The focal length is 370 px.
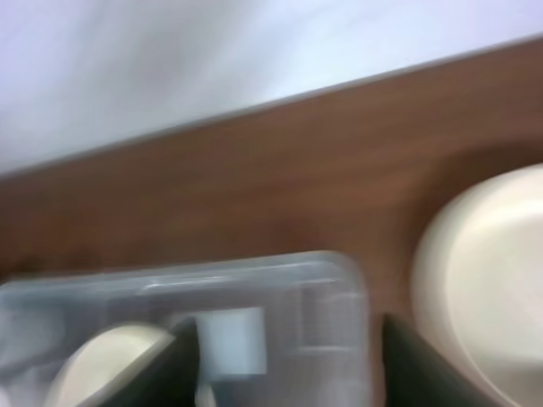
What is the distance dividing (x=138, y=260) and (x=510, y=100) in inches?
18.89

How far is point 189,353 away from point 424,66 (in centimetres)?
41.1

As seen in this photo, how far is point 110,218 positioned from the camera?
1.764 ft

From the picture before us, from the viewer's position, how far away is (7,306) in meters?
0.491

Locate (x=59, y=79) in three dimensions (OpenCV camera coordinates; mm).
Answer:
(-227, -133, 397)

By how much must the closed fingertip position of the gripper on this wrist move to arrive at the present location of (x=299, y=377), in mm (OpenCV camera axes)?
(27, 148, 290)

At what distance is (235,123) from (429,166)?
0.245m

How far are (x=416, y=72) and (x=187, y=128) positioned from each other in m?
0.303

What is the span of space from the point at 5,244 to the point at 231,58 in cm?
51.4

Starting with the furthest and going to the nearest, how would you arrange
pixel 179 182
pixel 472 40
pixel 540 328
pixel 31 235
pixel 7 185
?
pixel 7 185 > pixel 31 235 > pixel 179 182 > pixel 472 40 > pixel 540 328

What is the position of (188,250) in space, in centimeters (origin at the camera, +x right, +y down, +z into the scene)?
(-10.6, 6.0, 47.4)

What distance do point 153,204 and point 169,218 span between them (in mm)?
36

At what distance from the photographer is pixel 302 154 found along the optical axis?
17.25 inches

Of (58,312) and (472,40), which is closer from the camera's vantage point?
(472,40)

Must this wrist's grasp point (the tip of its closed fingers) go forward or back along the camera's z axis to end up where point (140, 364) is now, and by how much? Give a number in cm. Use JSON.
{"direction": "back", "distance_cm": 2.5}

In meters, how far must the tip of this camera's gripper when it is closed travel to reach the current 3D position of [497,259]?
0.315

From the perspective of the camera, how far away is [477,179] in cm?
35.7

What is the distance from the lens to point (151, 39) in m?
0.344

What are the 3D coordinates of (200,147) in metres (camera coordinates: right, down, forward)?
(-0.095, -0.075, 0.497)

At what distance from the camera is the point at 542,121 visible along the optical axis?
344 mm

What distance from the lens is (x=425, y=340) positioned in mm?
348

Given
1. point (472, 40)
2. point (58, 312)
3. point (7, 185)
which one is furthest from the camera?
point (7, 185)

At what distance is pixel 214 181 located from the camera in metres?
0.479

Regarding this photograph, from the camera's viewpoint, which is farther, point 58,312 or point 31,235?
point 31,235

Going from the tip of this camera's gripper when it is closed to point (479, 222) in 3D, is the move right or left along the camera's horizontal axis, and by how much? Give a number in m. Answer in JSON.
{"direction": "right", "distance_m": 0.195}

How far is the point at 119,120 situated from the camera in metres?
0.490

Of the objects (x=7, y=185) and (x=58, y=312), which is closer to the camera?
(x=58, y=312)
